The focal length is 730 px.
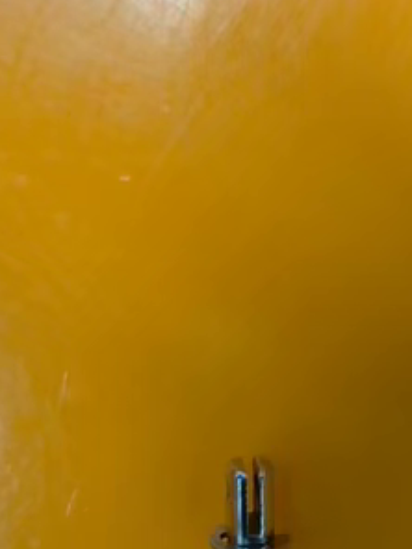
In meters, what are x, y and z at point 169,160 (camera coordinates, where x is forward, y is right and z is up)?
(0.084, -0.004, 0.013)

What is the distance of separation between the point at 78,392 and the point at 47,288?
1.3 centimetres

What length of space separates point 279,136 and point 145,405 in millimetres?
36

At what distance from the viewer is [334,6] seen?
80 mm

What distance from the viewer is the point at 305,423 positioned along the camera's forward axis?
8.8 centimetres

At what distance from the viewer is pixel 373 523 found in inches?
3.52

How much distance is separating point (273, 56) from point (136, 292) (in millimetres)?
31

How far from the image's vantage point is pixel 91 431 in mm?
91

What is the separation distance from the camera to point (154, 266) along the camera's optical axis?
0.283 ft

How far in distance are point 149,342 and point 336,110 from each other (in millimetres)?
34

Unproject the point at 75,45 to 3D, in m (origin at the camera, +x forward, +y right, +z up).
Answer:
(0.083, -0.014, 0.025)

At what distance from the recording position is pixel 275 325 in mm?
86

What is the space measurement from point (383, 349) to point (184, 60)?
0.131 ft

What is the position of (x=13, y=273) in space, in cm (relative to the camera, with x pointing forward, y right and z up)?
(8.8, -2.3, 0.0)

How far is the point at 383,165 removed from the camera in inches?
3.21

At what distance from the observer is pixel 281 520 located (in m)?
0.091

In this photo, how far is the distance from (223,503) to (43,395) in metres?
0.026

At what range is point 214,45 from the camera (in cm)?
8.1
